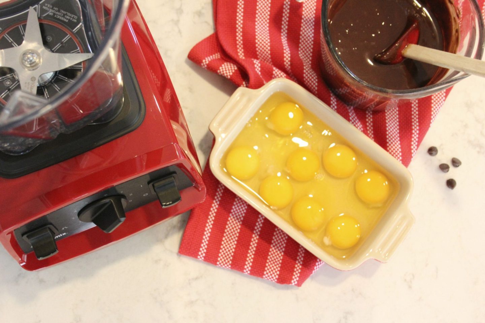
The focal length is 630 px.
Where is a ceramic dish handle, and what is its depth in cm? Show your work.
Pixel: (394, 236)
Edges: (377, 260), (410, 211)
Size in the image = √((410 − 377)² + (260 − 211)²) = 59 px
Physical size ≈ 6.4 cm
Depth = focal length × physical size ÷ size in the image = 630 × 6.4 ÷ 59 = 68.3 cm
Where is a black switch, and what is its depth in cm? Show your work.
Pixel: (104, 213)
Edges: (77, 217), (124, 209)
Size in the image = √((124 − 77)² + (217 − 209)²) = 48 px
Physical size ≈ 4.4 cm
Depth = focal length × physical size ÷ size in the image = 630 × 4.4 ÷ 48 = 57.8 cm
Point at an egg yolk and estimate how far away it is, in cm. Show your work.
Pixel: (308, 214)
Edges: (298, 200), (317, 228)
Size in the image = √((317 − 298)² + (228 − 200)²) = 34 px
Physical size ≈ 3.8 cm
Depth = focal length × physical size ÷ size in the image = 630 × 3.8 ÷ 34 = 70.4 cm
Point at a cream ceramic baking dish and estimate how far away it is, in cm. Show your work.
Pixel: (346, 130)
Edges: (228, 102), (402, 239)
Size in the image = √((402 − 228)² + (239 − 102)²) = 221 px
Physical size ≈ 24.3 cm
Depth = focal length × physical size ÷ size in the image = 630 × 24.3 ÷ 221 = 69.3 cm
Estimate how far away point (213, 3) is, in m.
0.742
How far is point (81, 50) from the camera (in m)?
0.565
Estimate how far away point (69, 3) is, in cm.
57.4
